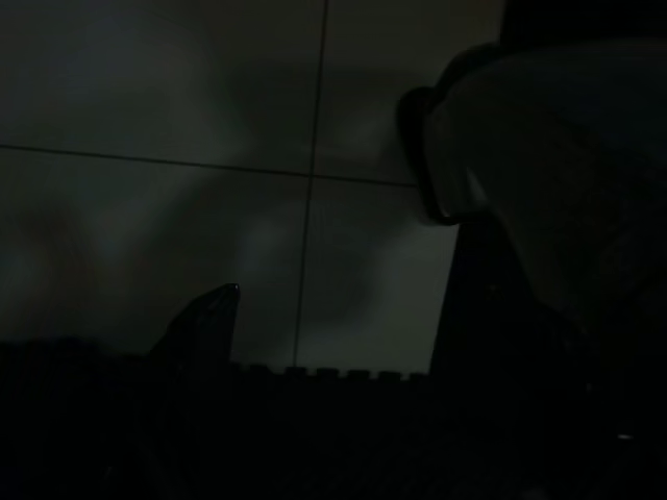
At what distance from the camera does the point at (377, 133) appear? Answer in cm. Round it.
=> 54cm
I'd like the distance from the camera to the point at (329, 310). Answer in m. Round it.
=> 0.63m
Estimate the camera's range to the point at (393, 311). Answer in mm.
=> 633mm
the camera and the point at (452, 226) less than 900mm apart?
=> Yes
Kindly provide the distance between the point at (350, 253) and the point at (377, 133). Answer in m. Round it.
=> 0.17m
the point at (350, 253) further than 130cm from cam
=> No
